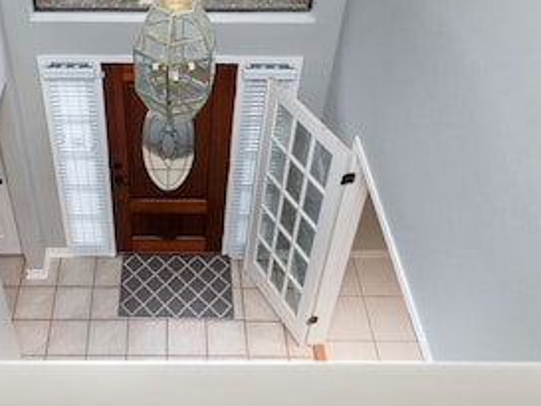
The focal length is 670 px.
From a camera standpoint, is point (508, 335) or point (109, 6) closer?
point (508, 335)

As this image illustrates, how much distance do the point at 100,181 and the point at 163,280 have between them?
0.82 m

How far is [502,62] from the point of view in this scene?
183 cm

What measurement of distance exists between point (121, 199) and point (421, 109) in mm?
2303

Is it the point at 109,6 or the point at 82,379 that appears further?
the point at 109,6

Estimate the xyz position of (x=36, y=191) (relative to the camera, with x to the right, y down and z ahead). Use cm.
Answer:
(-144, -7, 396)

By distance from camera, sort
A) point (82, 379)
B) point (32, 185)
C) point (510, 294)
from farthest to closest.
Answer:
point (32, 185)
point (510, 294)
point (82, 379)

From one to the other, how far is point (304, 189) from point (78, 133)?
1310mm

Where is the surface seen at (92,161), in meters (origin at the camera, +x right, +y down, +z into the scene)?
(-1.07, -0.24, 3.87)

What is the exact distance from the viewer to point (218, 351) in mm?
4039

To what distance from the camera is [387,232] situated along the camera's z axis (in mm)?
2741

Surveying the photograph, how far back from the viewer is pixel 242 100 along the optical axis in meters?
3.70

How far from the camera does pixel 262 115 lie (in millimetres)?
3798

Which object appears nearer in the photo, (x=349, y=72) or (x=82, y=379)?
(x=82, y=379)

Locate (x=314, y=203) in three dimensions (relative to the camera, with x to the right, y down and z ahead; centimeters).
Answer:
(21, -1, 351)

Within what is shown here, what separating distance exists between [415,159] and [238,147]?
168 cm

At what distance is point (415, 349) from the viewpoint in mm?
4252

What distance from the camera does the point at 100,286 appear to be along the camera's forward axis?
4288 mm

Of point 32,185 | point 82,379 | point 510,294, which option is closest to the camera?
point 82,379

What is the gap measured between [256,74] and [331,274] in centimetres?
113

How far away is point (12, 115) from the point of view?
3425mm

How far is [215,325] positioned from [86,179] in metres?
1.19

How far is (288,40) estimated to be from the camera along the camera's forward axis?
3.49 metres
